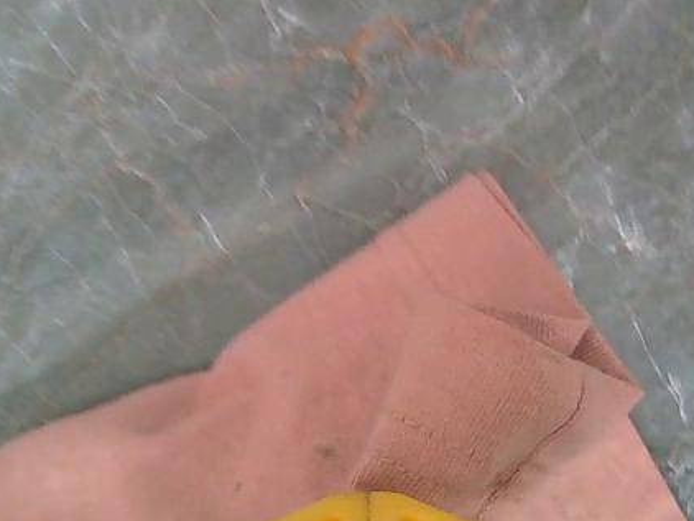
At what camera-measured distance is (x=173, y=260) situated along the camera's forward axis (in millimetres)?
173

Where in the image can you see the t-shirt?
(446, 368)

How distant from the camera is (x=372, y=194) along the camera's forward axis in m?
0.164

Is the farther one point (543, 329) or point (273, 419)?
point (273, 419)

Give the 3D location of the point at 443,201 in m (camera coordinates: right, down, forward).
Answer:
(0.024, -0.015, 0.160)

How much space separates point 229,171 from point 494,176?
0.223 ft

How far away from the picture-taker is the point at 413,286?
0.520ft

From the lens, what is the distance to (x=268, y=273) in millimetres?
170

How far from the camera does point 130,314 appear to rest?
0.176 m

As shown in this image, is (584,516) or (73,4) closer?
(584,516)

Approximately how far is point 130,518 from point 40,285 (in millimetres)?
68

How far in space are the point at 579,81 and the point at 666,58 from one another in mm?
21

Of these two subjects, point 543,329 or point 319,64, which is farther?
point 319,64

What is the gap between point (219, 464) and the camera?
0.540 ft

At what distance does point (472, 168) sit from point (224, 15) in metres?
0.075

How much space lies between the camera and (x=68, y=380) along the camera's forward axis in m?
0.180

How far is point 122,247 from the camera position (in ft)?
0.576

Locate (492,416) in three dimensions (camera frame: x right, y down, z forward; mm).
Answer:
(27, 29, 118)
